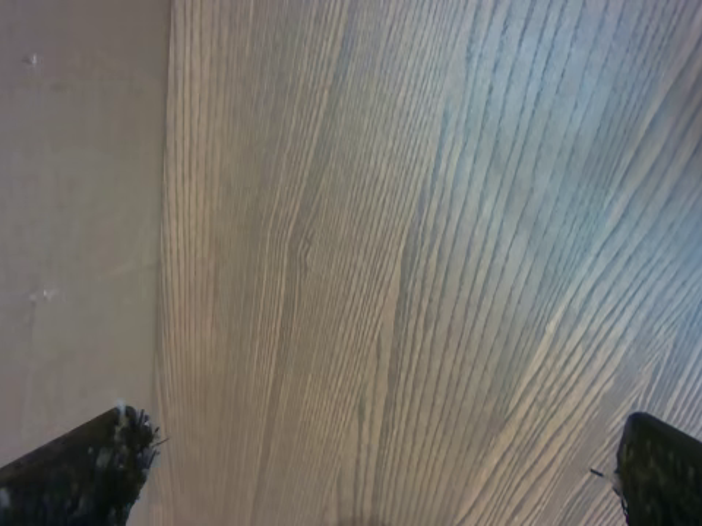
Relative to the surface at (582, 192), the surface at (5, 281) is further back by 10cm.
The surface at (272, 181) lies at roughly 41cm from the camera.
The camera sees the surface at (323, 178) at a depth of 38cm.
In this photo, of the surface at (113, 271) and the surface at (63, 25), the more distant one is the surface at (113, 271).
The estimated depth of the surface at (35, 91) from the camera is 36cm.
